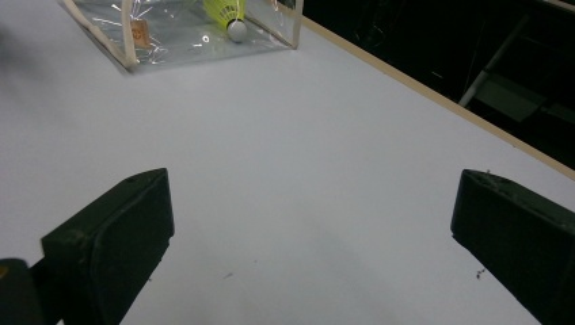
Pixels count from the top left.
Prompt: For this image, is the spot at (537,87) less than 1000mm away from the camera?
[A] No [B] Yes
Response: A

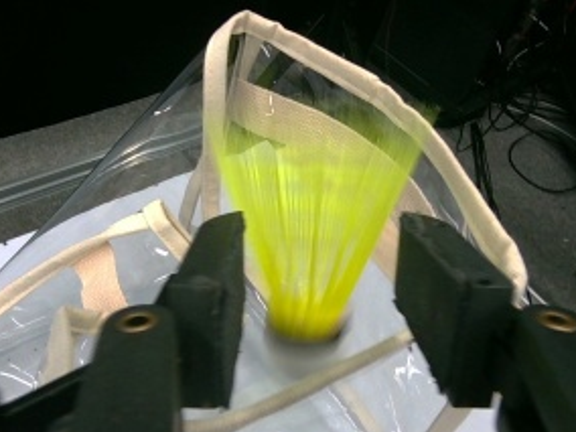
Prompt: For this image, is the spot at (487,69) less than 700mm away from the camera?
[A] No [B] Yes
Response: A

